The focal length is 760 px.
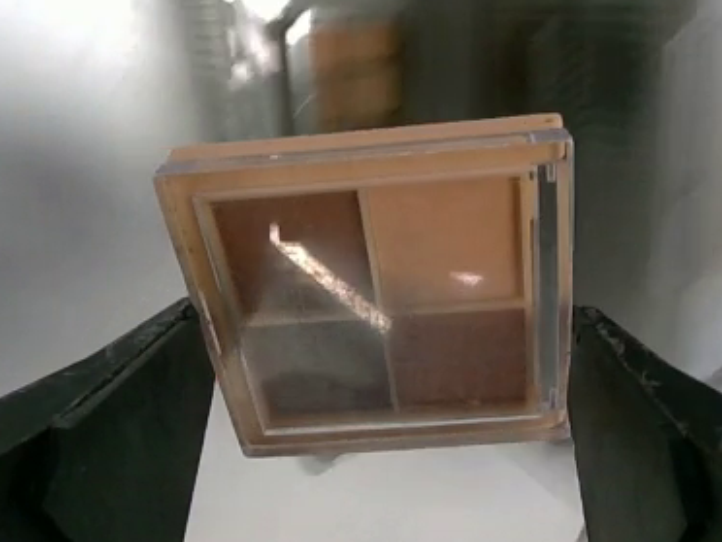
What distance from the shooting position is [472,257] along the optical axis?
0.137 metres

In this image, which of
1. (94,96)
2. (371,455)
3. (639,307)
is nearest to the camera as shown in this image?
(639,307)

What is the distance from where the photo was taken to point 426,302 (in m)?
0.144

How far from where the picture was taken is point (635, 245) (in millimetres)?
229

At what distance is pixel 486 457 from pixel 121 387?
1.108 feet

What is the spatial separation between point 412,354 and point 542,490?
0.325 m

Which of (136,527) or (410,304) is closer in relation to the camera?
(136,527)

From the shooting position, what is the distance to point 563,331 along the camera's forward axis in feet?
0.464

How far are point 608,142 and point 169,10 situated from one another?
161 mm

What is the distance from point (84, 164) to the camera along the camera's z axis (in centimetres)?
27.8

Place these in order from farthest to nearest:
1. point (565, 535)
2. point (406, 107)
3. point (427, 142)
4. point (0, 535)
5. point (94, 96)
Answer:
point (565, 535) → point (406, 107) → point (94, 96) → point (427, 142) → point (0, 535)

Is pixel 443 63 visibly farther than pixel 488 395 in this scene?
Yes

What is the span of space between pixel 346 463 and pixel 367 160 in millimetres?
266

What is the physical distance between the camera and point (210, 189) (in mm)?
134

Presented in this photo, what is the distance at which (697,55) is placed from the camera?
0.628ft

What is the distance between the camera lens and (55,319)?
291mm

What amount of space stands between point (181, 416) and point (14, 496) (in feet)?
0.159

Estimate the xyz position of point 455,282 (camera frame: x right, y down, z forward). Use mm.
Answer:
(18, 2, 141)

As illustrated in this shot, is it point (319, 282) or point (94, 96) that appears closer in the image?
point (319, 282)

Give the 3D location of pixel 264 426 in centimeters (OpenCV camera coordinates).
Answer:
(-2.0, 3.3, 16.5)

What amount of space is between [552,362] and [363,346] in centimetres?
3.7

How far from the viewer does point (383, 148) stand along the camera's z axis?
0.424 ft

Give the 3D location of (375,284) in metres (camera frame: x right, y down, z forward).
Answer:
(0.003, 0.002, 0.143)
